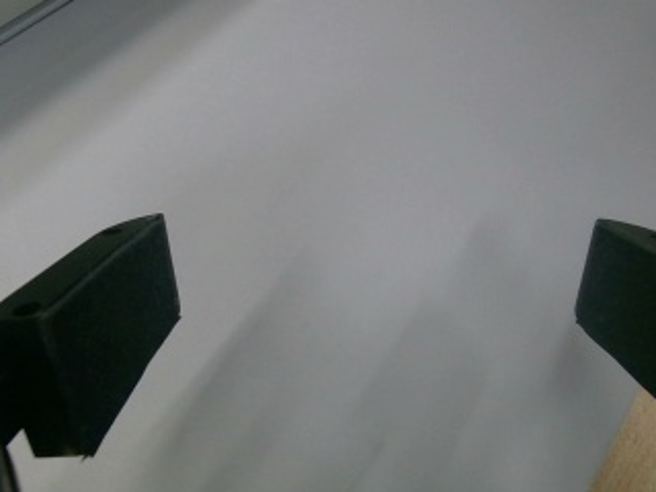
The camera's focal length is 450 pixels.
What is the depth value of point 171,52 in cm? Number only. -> 17.7
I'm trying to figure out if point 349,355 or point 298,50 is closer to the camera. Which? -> point 349,355
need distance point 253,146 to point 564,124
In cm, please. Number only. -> 10.9
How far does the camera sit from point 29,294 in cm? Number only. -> 6.7
